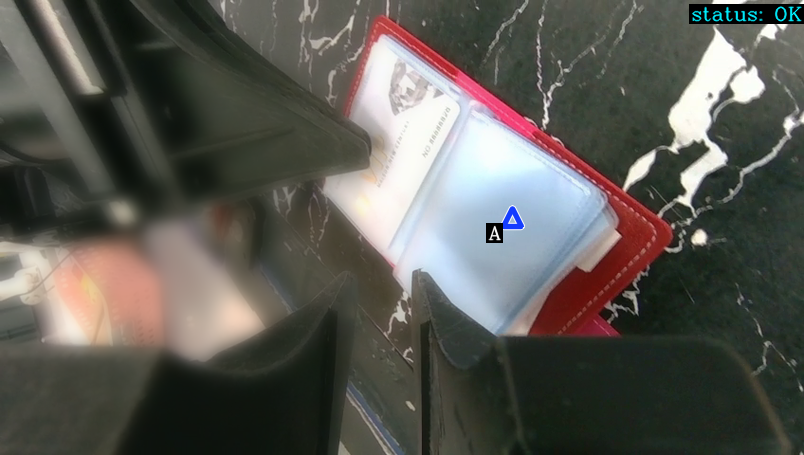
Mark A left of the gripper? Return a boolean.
false
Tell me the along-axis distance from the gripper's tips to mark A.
~2.2 centimetres
